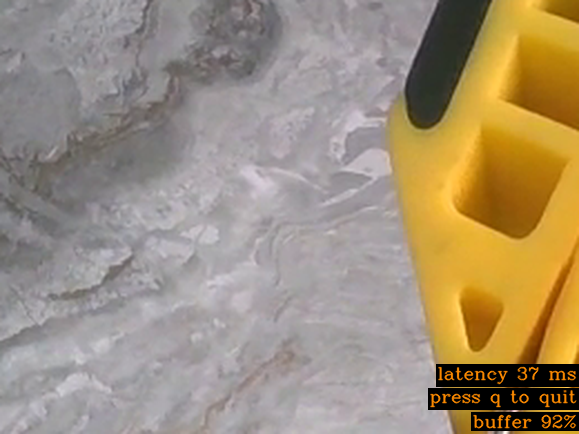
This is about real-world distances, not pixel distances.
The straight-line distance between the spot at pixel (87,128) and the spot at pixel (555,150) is 0.364 metres.
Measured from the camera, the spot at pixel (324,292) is 0.407 metres away.
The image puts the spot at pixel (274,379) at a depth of 0.371 metres.
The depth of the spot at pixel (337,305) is 0.404 metres.
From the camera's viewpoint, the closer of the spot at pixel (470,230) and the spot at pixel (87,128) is the spot at pixel (470,230).
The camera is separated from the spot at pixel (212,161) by 0.439 metres.
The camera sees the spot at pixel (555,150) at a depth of 0.088 metres.
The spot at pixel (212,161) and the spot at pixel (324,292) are 0.087 metres apart.
